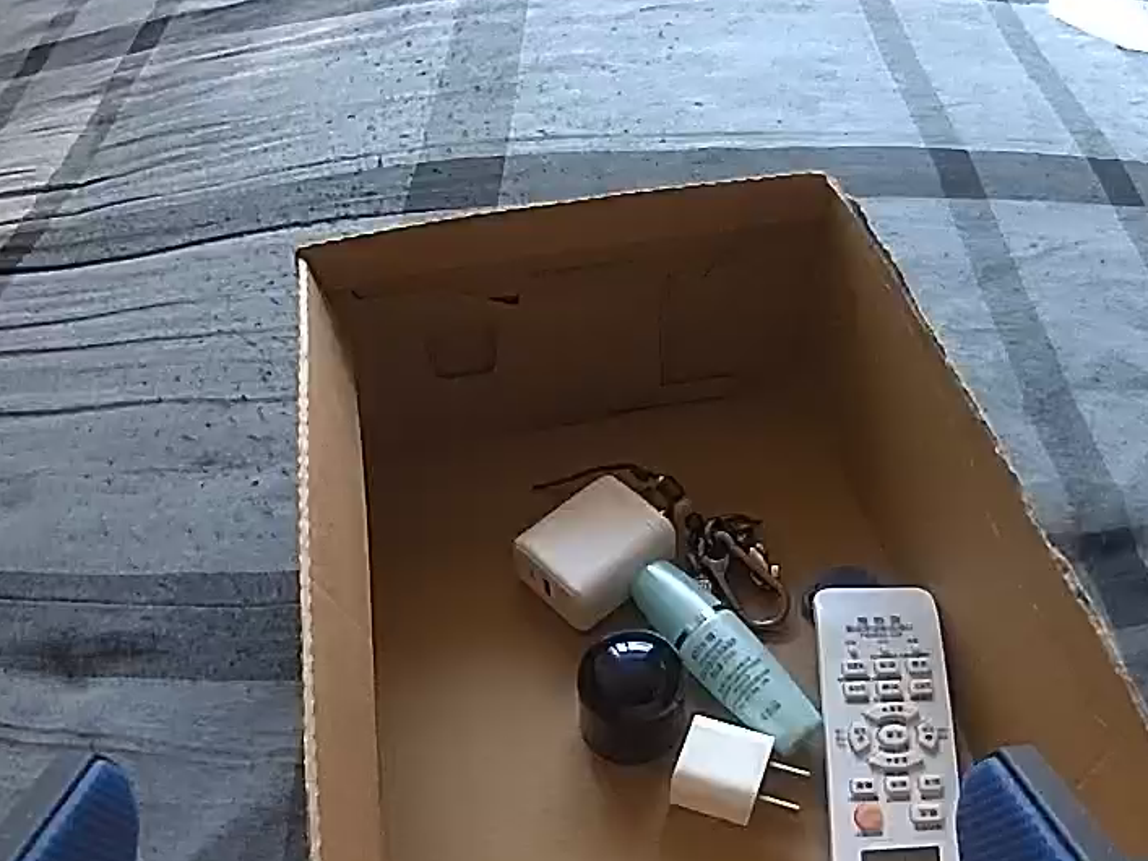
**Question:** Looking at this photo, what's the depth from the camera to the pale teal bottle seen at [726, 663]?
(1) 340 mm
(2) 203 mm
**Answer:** 1

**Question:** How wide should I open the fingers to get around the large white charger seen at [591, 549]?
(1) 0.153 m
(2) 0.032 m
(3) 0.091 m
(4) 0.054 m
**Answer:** 4

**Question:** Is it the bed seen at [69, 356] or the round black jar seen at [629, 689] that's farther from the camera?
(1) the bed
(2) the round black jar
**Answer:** 1

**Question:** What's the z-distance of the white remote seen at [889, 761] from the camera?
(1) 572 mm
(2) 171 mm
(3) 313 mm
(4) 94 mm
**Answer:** 3

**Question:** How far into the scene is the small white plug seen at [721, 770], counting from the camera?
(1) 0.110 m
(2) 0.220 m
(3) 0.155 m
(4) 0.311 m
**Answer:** 4

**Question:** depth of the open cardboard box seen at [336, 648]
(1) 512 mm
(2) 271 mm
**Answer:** 2

